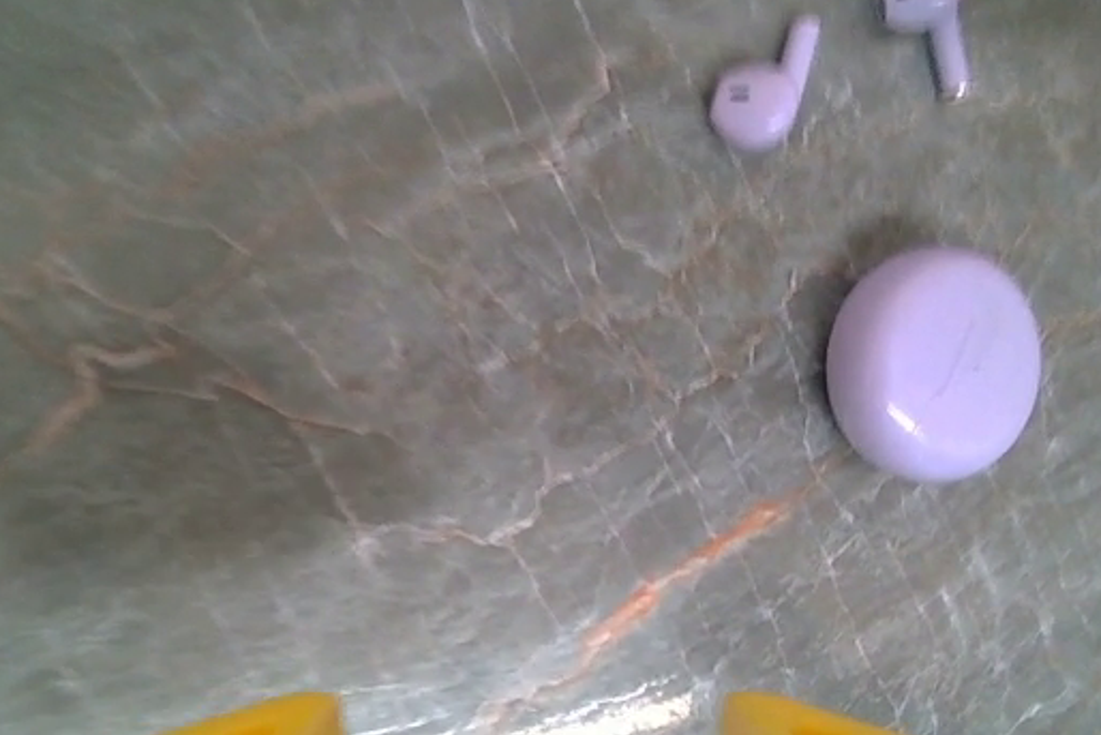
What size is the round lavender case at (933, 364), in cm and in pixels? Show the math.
Actual size ≈ 4.8 cm
Edge pixels: (933, 247), (933, 481)
Apparent size = 481 - 247 = 234 px
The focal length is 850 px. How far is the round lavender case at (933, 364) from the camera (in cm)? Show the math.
Distance from the camera = focal length × actual size / apparent size = 850 × 4.8 / 234 = 17.4 cm
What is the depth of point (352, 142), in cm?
14.5
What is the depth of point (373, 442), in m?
0.149
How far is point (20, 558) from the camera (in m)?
0.131
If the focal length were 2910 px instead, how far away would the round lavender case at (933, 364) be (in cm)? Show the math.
Distance from the camera = focal length × actual size / apparent size = 2910 × 4.8 / 234 = 59.7 cm
